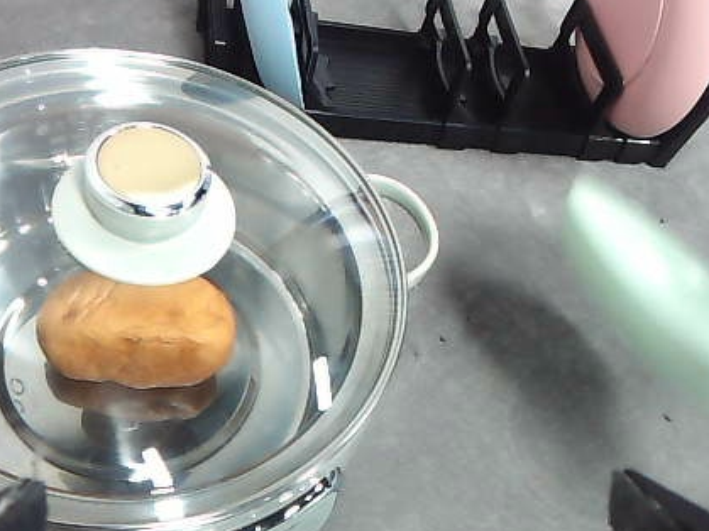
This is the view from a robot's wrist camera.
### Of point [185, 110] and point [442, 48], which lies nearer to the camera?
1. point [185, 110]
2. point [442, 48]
1. point [185, 110]

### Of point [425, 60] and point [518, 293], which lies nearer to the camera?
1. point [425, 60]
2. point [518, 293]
2. point [518, 293]

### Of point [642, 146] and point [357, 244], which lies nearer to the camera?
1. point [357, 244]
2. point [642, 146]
1. point [357, 244]

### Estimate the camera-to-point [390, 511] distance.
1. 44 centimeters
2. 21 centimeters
1. 44 centimeters

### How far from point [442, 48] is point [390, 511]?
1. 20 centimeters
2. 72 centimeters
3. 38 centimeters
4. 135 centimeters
3. 38 centimeters

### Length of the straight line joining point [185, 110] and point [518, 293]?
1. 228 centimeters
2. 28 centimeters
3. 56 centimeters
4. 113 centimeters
2. 28 centimeters

